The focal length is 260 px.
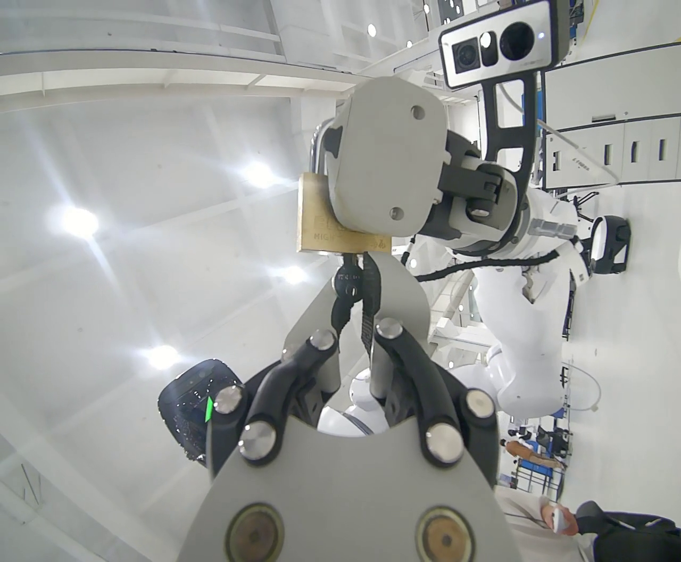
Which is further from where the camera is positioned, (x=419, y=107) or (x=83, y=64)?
(x=83, y=64)

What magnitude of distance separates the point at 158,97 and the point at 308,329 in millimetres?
3454

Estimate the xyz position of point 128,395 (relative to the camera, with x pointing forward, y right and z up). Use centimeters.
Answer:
(260.4, -237.4, -144.3)

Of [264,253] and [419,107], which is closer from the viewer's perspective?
[419,107]

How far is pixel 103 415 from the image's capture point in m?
2.46

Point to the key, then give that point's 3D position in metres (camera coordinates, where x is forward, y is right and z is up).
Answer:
[346, 279], at (0.119, 0.002, -0.006)

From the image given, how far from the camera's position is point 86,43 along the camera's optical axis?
6.309 feet

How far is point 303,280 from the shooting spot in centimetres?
394.1

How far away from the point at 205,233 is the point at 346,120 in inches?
129.65

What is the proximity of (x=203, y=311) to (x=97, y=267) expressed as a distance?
113.9 cm

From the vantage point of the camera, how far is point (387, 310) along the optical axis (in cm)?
9.3

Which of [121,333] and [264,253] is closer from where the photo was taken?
[121,333]

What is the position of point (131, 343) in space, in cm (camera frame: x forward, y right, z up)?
(257.8, -227.7, -83.7)

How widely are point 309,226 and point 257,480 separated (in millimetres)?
82

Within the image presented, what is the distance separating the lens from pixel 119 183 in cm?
232.4

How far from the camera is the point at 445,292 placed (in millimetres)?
5808

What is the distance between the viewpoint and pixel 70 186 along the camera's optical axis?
205.7 centimetres

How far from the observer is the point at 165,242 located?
2674 millimetres
